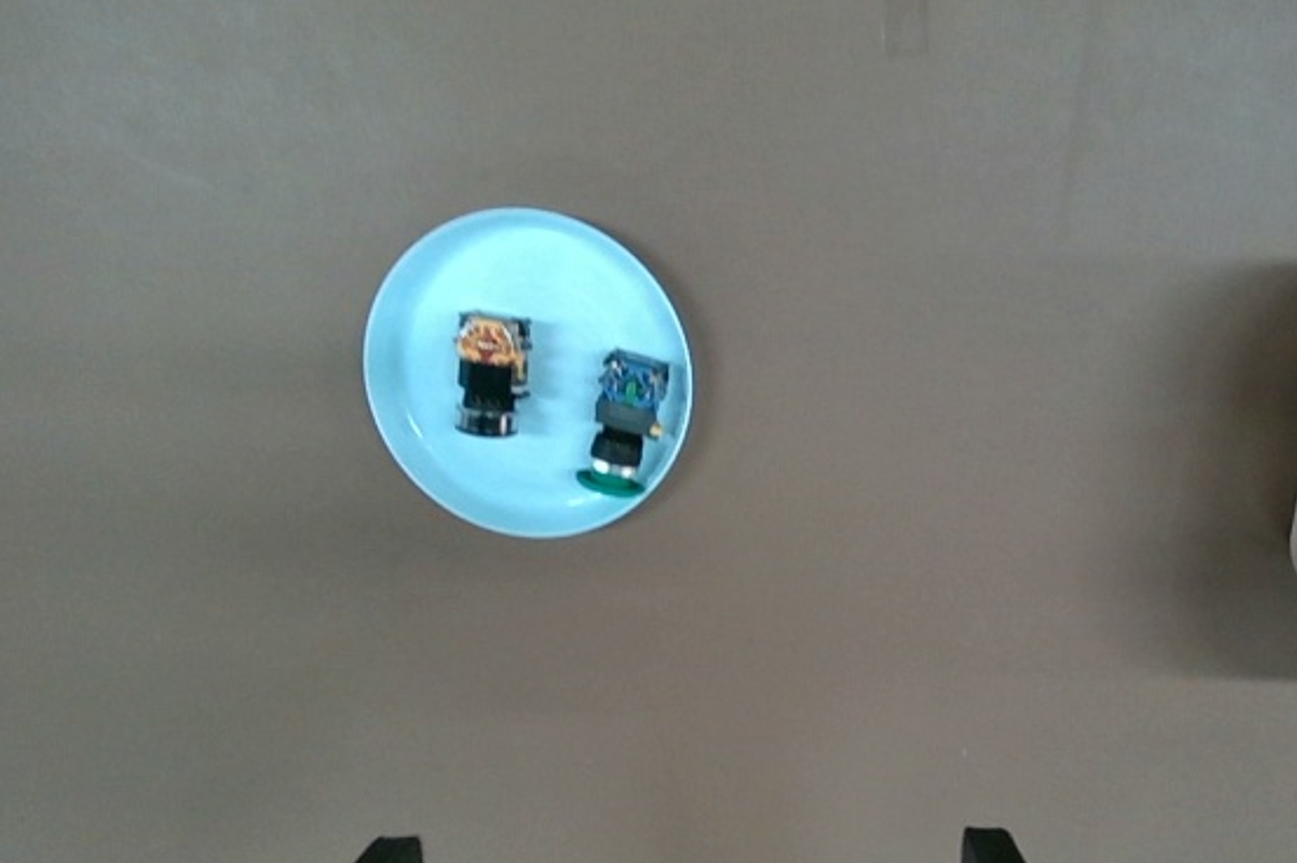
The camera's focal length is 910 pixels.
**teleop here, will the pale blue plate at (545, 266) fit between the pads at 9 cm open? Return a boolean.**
False

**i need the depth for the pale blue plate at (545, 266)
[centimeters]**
The distance between the lens and the pale blue plate at (545, 266) is 50.2 cm.

